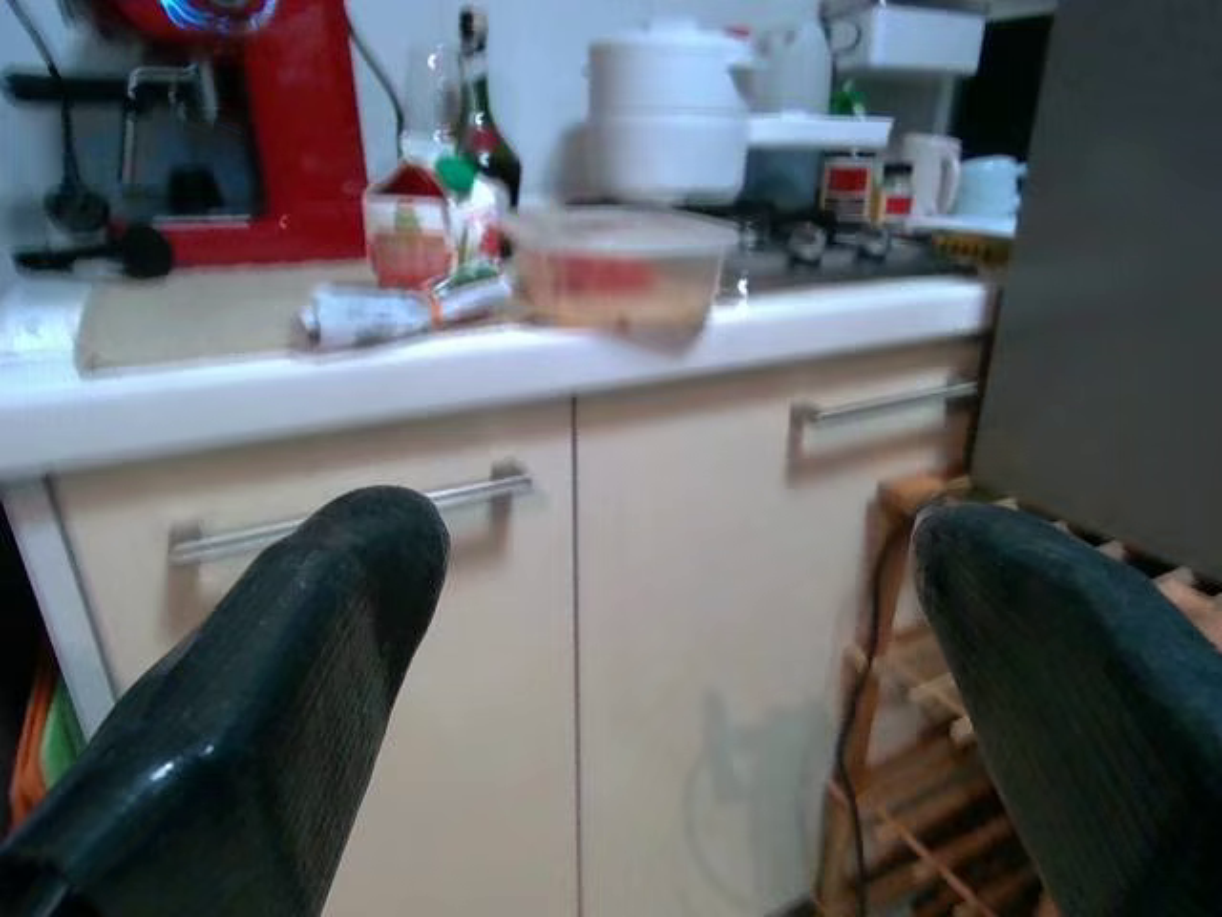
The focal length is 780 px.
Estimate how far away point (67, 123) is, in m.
0.670
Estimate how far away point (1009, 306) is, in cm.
65.6
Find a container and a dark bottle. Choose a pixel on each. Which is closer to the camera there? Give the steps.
Container: pixel (596, 266), depth ≈ 46.0 cm
Dark bottle: pixel (478, 134), depth ≈ 85.7 cm
Depths: 46.0 < 85.7
Closer to the camera: container
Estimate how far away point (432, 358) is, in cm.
43.9
